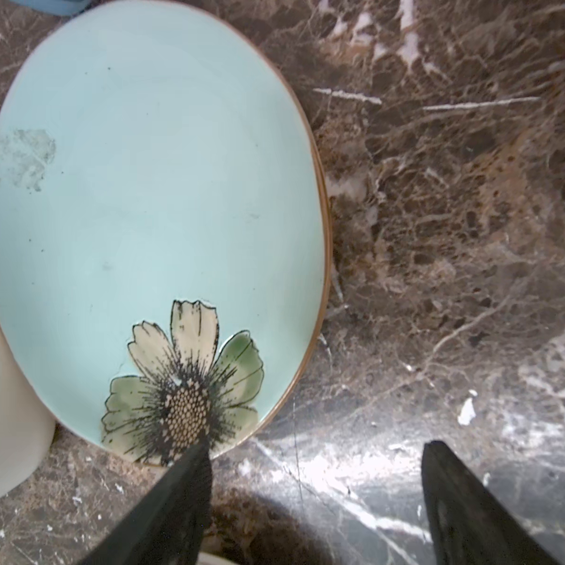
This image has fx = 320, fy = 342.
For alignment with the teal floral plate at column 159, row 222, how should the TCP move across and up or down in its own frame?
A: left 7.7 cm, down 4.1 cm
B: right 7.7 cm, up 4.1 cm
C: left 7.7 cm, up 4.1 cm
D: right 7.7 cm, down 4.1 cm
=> C
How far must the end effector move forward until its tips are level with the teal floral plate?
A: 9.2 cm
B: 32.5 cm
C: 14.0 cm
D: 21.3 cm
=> A
